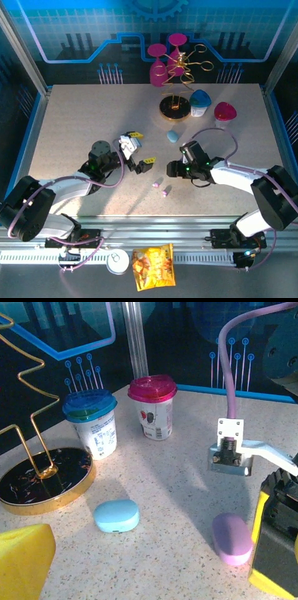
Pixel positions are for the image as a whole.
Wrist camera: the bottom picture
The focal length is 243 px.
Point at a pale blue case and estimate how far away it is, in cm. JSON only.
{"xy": [115, 516], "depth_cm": 30.5}
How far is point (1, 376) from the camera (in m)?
0.482
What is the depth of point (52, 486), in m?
0.373
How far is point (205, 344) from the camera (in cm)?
68.6
